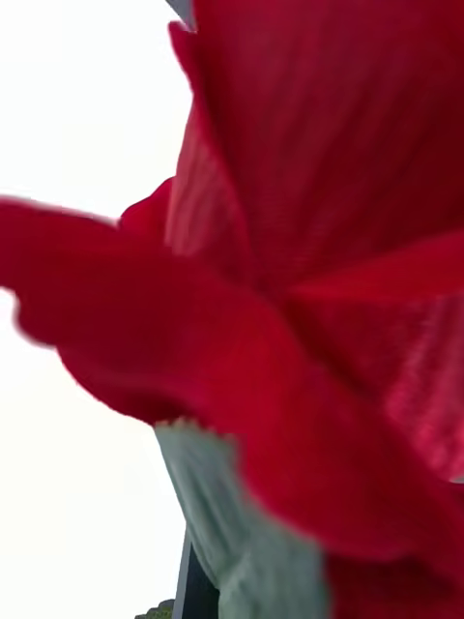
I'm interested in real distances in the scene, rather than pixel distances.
What is the distance between the spot at column 161, row 484 and the spot at column 50, row 29, measured point to point? Around 0.302m, point to point.
which one is more distant the spot at column 161, row 484 or the spot at column 58, row 513 The spot at column 161, row 484 is further.
What's the distance from my viewpoint to the spot at column 57, row 376? Somewhere near 0.235m.
Please determine how far apart the spot at column 18, row 95 and the spot at column 83, row 580 are. Straight line: 0.304m.
Can you tell how far the spot at column 131, row 475 is from the camera? Close to 0.261m.
